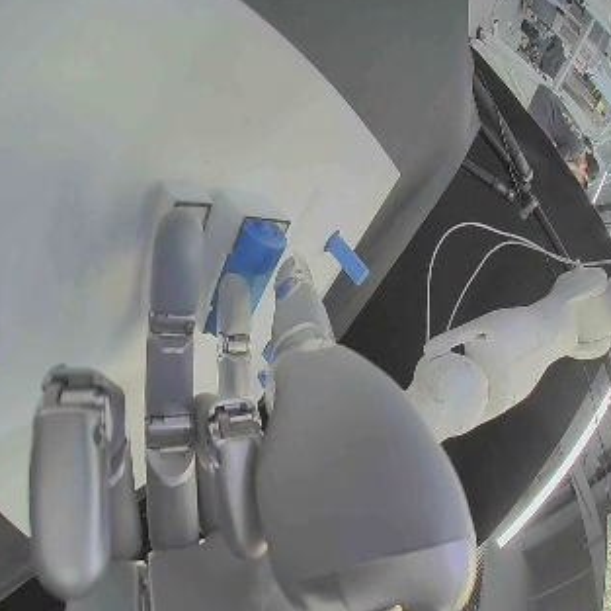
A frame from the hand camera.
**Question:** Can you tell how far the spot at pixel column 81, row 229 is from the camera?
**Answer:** 7.5 centimetres

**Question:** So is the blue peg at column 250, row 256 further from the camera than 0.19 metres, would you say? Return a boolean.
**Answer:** false

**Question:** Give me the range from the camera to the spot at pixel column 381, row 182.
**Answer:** 27.6 centimetres

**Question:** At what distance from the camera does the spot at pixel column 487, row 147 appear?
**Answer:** 61.3 centimetres

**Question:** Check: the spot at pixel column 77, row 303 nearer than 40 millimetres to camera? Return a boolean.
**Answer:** false

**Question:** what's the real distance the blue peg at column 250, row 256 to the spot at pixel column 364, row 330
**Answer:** 74.3 centimetres

